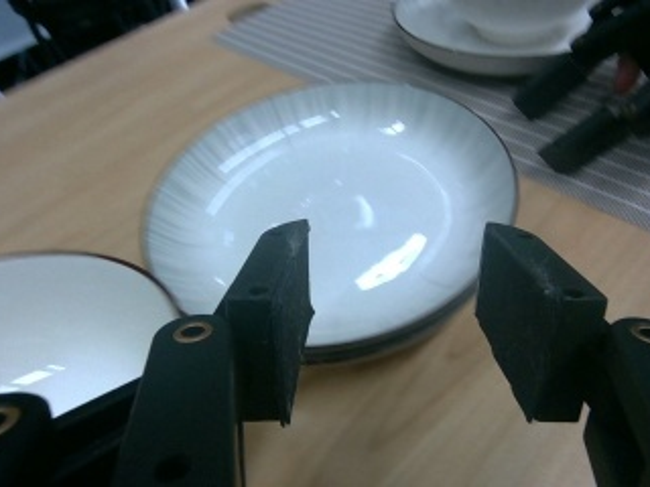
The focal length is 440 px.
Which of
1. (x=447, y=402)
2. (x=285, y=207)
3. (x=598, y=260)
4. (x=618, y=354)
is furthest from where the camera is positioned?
(x=285, y=207)

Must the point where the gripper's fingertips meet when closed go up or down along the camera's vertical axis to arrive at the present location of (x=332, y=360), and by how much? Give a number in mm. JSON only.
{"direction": "down", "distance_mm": 41}

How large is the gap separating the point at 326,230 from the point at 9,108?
35.8 cm

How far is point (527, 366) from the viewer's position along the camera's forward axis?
0.258ft

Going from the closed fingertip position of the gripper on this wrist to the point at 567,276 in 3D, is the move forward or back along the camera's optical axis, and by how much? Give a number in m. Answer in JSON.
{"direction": "back", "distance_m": 0.036}

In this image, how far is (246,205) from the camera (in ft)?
0.83

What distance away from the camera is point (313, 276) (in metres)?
0.22

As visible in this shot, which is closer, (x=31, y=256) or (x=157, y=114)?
(x=31, y=256)

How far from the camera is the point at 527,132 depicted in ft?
0.89

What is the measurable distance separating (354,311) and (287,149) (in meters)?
0.12

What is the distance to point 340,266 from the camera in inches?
8.58

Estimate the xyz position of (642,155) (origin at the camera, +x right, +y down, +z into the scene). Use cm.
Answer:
(18.4, -5.1, 24.2)

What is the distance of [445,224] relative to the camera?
0.725ft

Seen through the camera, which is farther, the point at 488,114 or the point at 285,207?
the point at 488,114

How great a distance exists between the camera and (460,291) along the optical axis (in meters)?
0.17

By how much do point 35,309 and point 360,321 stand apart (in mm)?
118

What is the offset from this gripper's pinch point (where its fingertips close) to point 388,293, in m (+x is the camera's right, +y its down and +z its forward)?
(0.012, 0.021, 0.090)

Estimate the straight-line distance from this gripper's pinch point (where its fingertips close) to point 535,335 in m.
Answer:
0.04

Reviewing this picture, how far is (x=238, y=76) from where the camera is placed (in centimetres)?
38.4

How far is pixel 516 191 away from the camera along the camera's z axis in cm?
18.9

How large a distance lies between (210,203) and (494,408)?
0.580 ft

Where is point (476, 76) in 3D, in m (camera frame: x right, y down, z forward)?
(0.113, -0.125, 0.321)

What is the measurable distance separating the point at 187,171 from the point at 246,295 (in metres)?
0.19

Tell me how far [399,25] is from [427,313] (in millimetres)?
251

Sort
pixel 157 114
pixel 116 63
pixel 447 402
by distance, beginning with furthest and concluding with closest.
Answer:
pixel 116 63
pixel 157 114
pixel 447 402

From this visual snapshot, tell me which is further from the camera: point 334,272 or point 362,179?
point 362,179

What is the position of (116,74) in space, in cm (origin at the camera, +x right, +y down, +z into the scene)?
(-19.5, -16.0, 42.8)
